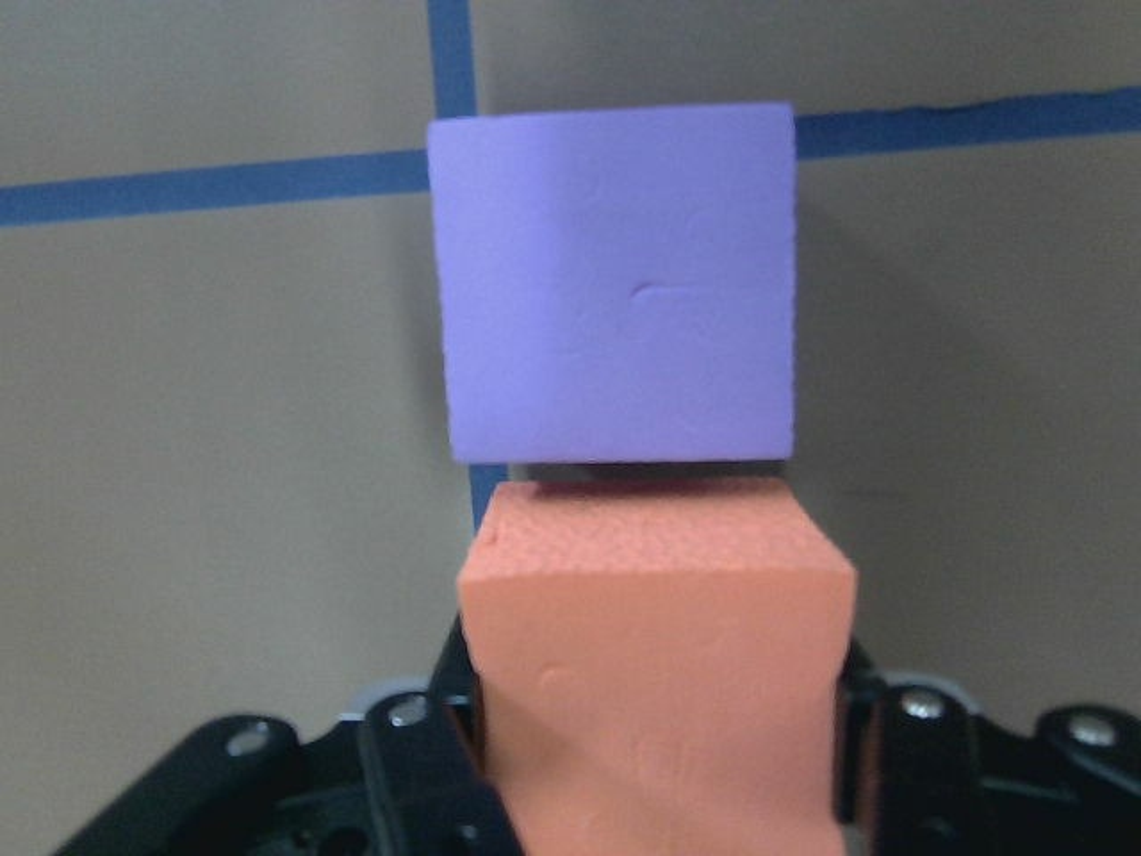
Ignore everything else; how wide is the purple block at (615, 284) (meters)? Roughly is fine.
Around 0.06 m
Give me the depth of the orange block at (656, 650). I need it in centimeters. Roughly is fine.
Around 13 cm
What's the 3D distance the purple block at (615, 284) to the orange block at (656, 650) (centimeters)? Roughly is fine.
Around 6 cm
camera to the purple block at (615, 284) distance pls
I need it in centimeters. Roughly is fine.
Around 14 cm
